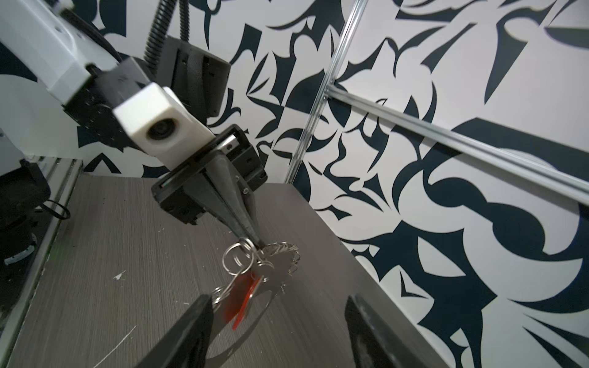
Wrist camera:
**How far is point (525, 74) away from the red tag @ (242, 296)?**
Best guess: 64.0 centimetres.

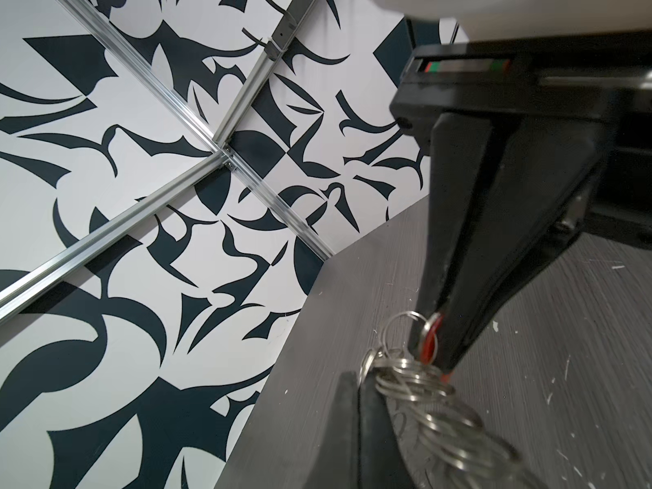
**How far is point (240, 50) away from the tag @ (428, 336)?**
Best guess: 74.5 centimetres.

